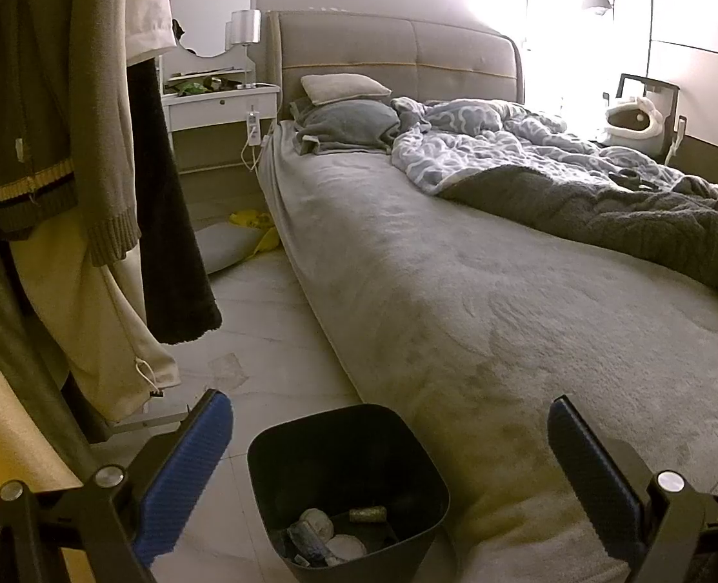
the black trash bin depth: 56.5 cm
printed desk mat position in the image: Not in view
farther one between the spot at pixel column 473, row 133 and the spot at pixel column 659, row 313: The spot at pixel column 473, row 133
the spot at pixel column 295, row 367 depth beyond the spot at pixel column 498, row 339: 58.8 cm
